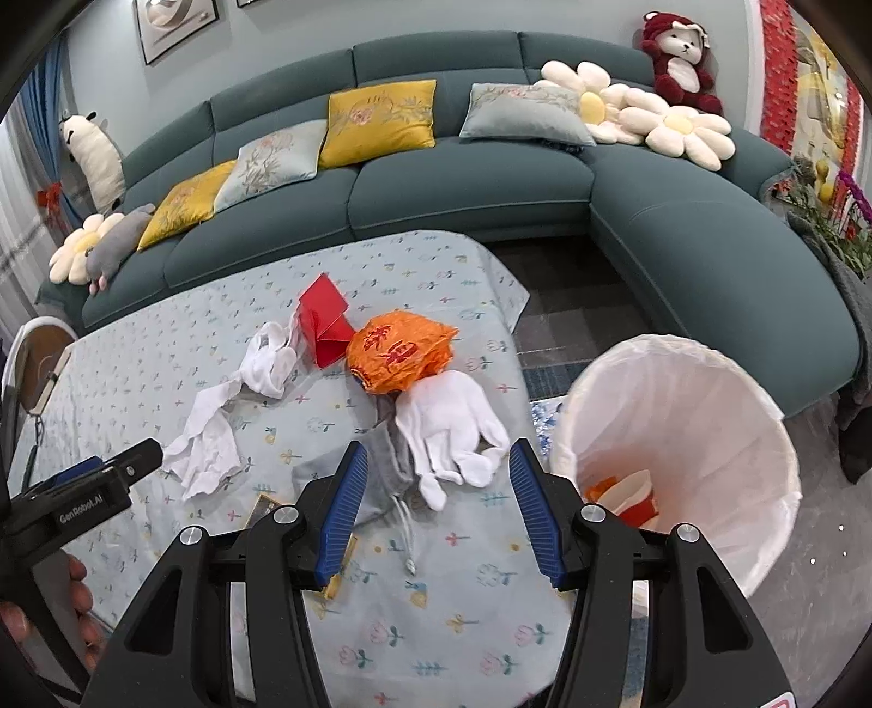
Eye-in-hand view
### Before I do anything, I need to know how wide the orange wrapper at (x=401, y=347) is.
About 9 centimeters.

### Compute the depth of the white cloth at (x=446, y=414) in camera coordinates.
About 26 centimeters.

